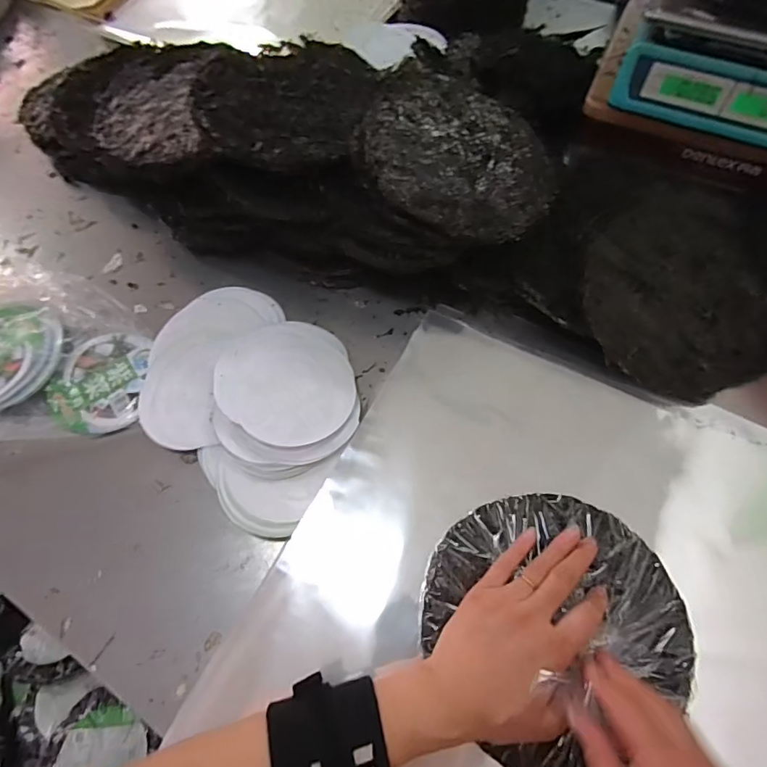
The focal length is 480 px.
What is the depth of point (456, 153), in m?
0.494
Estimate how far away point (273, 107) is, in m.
0.494
